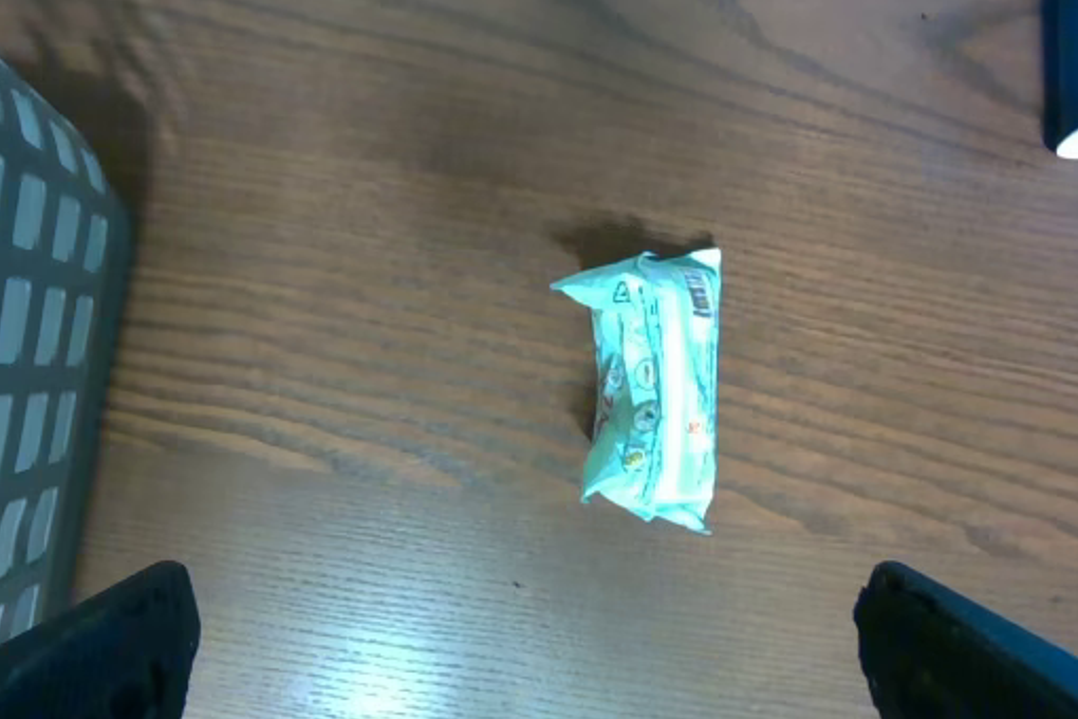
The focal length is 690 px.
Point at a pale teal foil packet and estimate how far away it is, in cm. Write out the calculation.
Position in the image: (649, 295)
Opposite edges: (636, 259), (636, 512)
Span in pixels = 512 - 259 = 253 px
Physical span ≈ 10.5 cm
Depth = focal length * physical span / span in pixels = 690 * 10.5 / 253 = 28.6 cm
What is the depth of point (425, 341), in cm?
31.8
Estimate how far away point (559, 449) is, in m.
0.319
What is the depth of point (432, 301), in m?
0.319
